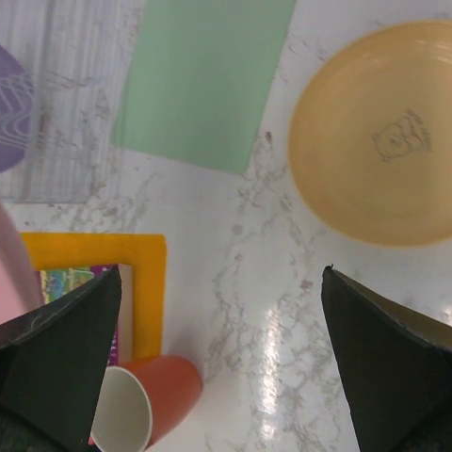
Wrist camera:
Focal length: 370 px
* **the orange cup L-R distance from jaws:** 6.6 cm left
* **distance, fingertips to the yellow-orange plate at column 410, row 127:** 26.8 cm
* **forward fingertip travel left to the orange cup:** 1.6 cm
